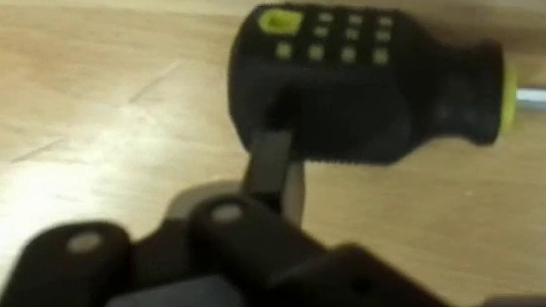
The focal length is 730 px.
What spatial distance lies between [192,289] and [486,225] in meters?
0.110

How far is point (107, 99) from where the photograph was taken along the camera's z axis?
0.695ft

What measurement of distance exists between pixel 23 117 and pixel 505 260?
142mm

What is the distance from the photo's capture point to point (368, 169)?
7.77 inches

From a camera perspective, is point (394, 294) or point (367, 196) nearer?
point (394, 294)

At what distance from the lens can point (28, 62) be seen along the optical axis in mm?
214

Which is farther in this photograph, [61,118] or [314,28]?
[61,118]

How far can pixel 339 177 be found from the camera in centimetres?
20.1

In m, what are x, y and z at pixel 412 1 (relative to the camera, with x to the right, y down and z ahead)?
(0.034, -0.037, 0.173)

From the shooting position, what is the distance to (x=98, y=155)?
0.727ft

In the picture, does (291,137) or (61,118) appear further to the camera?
(61,118)

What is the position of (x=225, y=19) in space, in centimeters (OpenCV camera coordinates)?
(-1.2, -3.4, 19.0)

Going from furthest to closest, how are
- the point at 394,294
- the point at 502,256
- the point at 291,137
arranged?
the point at 502,256
the point at 291,137
the point at 394,294

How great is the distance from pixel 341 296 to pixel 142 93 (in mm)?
132

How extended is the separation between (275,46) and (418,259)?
0.272 ft

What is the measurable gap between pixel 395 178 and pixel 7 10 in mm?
113

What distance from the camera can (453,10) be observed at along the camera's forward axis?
6.72 inches

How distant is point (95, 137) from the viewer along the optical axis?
219 millimetres

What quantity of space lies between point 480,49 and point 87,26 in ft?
0.344

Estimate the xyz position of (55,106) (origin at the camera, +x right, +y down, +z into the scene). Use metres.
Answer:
(-0.060, -0.014, 0.218)

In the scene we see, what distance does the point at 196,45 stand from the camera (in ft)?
0.643

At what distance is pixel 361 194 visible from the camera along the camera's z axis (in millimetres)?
202

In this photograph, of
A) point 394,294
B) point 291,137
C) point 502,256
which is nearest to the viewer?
point 394,294
